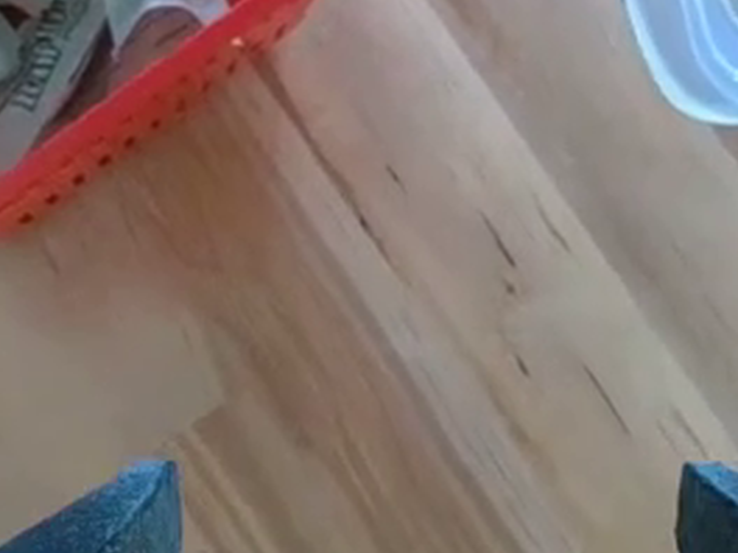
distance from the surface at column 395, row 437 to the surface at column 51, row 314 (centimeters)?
8.4 cm
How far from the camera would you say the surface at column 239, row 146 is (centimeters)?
22.0 cm
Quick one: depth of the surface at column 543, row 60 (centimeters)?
23.3 cm
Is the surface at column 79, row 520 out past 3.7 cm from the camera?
yes
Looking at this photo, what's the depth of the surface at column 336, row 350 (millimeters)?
213 mm
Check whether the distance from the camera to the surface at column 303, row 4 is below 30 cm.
yes
